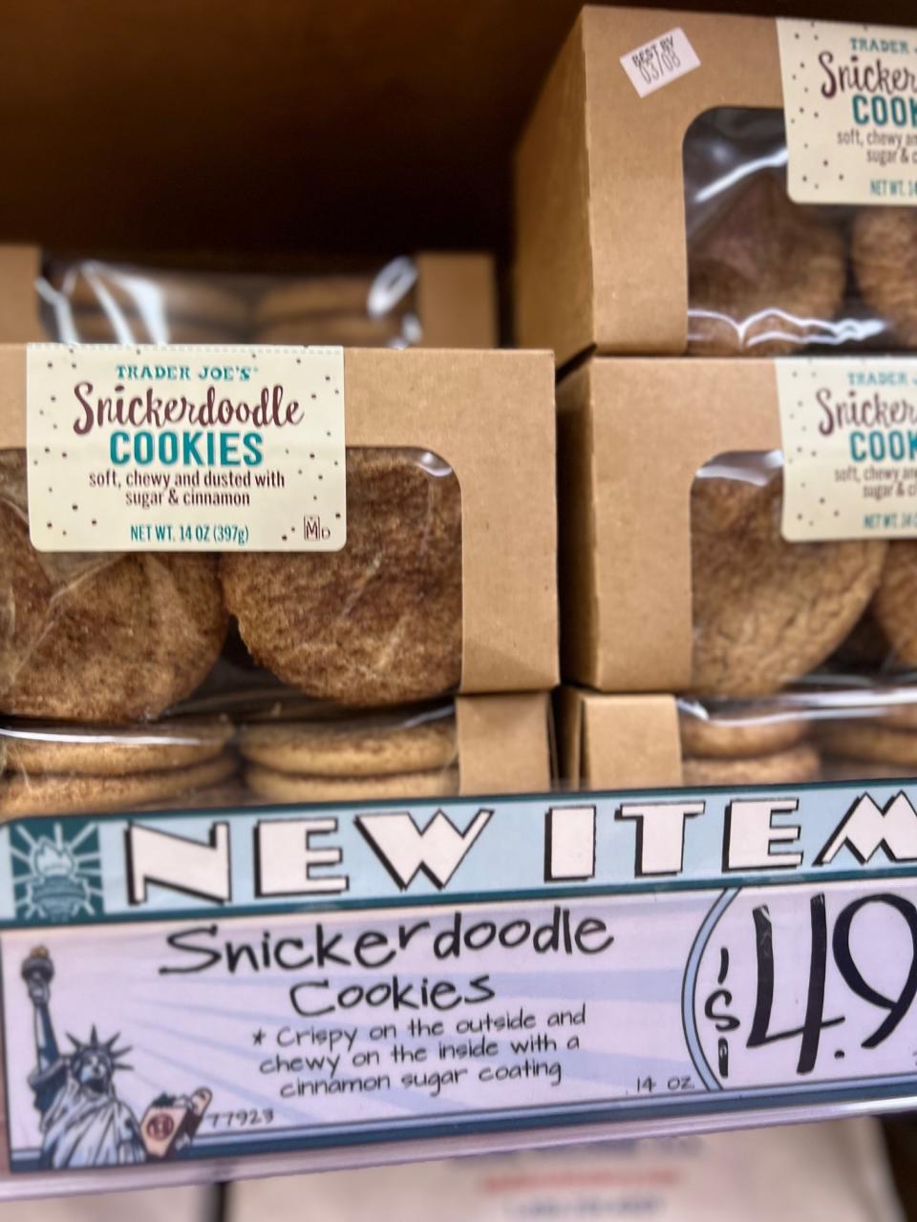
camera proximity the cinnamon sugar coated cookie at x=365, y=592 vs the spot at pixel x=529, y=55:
cinnamon sugar coated cookie at x=365, y=592
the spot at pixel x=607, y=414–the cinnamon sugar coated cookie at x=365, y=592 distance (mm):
92
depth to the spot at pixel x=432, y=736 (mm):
424
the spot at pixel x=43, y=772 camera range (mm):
402
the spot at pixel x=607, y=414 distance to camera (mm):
416
